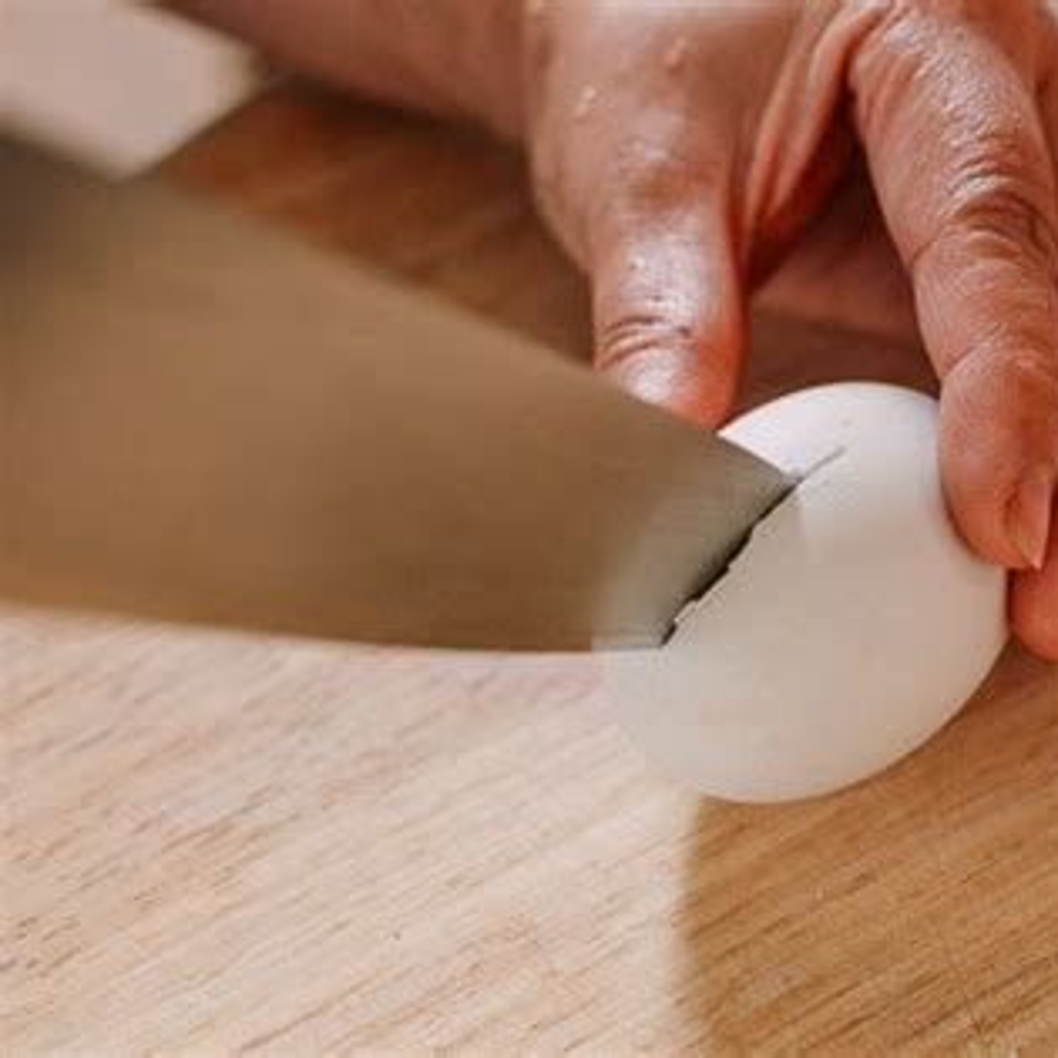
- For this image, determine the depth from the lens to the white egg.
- About 319 mm.
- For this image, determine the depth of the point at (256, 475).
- About 255 mm.
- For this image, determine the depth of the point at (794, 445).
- About 328 mm.
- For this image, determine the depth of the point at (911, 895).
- About 342 mm.
